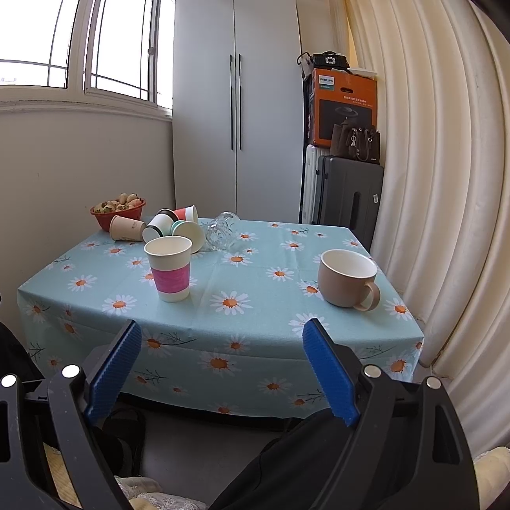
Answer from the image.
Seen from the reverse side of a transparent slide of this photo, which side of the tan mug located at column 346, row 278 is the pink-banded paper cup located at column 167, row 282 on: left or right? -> right
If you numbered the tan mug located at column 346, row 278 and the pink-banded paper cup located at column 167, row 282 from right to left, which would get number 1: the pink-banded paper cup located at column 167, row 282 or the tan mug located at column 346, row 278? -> the tan mug
